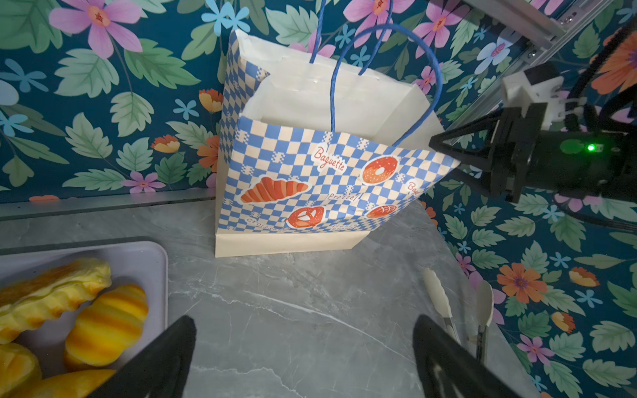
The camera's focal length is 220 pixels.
[request] If you ran np.fliplr on the photo, which side would the tray at x=151, y=254 appear on, right or left?
[reply] Right.
[request] In a left-right flipped copy of this image, is the gripper to the right or left of the bread at x=106, y=324?
[reply] Left.
[request] From the wrist camera's view, if the gripper slides right, is it moving away from or toward the bread at x=106, y=324?
[reply] Away from.
